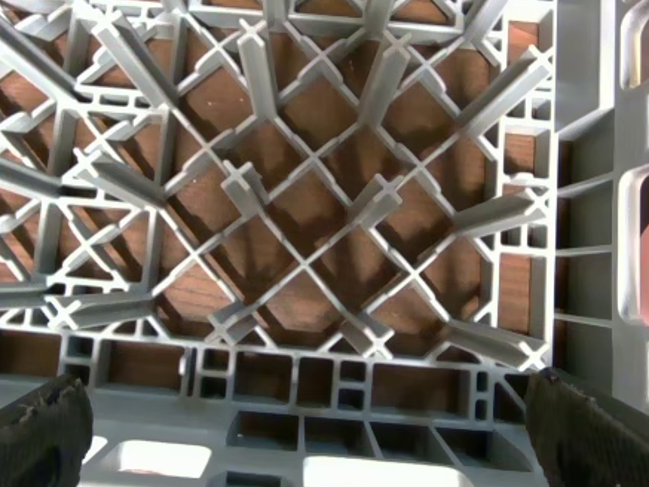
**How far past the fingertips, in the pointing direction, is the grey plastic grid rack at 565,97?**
17.8 cm

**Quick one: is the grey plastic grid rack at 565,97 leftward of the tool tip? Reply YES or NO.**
NO

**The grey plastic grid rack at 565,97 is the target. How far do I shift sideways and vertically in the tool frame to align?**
13.4 cm right, 2.4 cm up

